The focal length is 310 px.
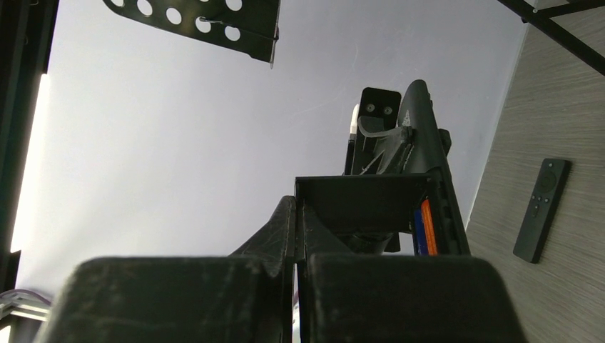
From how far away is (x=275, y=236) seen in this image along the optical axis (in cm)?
9.6

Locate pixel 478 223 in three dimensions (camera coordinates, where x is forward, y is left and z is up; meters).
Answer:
(0.584, -0.332, -0.096)

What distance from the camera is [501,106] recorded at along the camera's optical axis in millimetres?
620

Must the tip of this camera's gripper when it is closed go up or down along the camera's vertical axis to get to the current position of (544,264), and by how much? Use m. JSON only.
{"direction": "down", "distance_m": 0.108}

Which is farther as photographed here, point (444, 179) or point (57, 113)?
point (57, 113)

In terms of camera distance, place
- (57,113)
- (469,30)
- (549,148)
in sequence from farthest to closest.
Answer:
1. (57,113)
2. (469,30)
3. (549,148)

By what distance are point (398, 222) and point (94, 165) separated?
2.523 feet

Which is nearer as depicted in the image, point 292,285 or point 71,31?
point 292,285

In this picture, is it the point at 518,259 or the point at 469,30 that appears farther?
the point at 469,30

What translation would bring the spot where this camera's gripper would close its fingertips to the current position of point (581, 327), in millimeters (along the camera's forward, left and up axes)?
(203, -321, -161)

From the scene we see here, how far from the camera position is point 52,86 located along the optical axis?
0.688m

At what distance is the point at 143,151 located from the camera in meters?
0.698

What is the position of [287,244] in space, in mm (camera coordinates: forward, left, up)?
(90, 5, -21)

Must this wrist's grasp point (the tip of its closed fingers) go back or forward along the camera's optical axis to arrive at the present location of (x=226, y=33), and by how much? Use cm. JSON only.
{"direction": "forward", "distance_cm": 28.9}

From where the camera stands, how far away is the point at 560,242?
40.3 centimetres

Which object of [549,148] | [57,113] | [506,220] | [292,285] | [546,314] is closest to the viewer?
[292,285]

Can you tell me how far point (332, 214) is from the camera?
0.149 m

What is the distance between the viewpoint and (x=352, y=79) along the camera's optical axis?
26.05 inches

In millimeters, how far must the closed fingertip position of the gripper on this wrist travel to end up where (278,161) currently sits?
542

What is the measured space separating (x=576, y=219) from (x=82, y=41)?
37.45 inches

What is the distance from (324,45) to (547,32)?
407mm

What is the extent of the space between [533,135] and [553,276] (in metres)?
0.222

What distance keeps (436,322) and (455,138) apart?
0.714 meters

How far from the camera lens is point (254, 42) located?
421 mm

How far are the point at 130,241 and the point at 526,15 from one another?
83.0cm

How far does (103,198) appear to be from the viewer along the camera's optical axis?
71.5cm

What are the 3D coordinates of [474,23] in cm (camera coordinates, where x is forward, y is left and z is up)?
(63.7, -35.4, 31.1)
